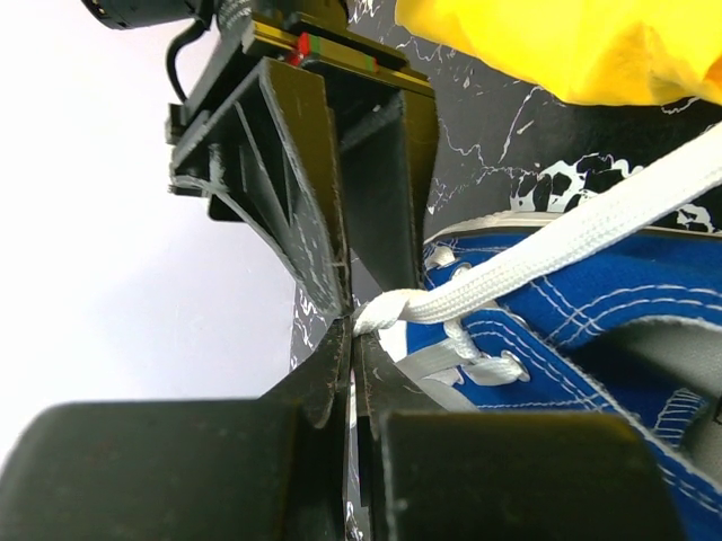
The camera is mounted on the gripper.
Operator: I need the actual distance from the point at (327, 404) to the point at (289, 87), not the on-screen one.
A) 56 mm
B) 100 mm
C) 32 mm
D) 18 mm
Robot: B
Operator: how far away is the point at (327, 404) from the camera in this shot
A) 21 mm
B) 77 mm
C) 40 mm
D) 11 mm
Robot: B
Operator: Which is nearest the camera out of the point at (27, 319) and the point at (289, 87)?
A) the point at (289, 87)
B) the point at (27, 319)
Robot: A
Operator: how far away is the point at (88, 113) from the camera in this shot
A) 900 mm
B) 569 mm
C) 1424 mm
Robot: B
